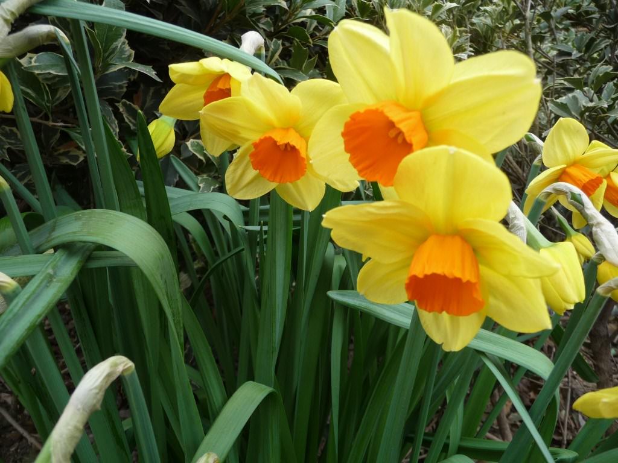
<question>distance from camera to the flower bud located at column 162, row 134?
(A) 913mm
(B) 389mm
(C) 1397mm
(D) 596mm</question>
<answer>(B) 389mm</answer>
<question>So which is further, the yellow petal located at column 487, row 99 or the dried papery bract located at column 516, row 222?
(A) the dried papery bract
(B) the yellow petal</question>
<answer>(A) the dried papery bract</answer>
<question>How much distance separates the camera from the unopened daffodil bud located at column 563, row 278?
(A) 115mm
(B) 294mm
(C) 184mm
(D) 470mm</question>
<answer>(B) 294mm</answer>
<question>please estimate depth for pixel column 474, row 125
(A) 237mm
(B) 138mm</question>
<answer>(A) 237mm</answer>
<question>Pick the farther one: pixel column 197, row 99 or pixel column 479, row 176.
(A) pixel column 479, row 176
(B) pixel column 197, row 99</question>
<answer>(B) pixel column 197, row 99</answer>
<question>Compute the depth of pixel column 2, row 240 in camera coordinates.
(A) 376mm
(B) 173mm</question>
<answer>(A) 376mm</answer>
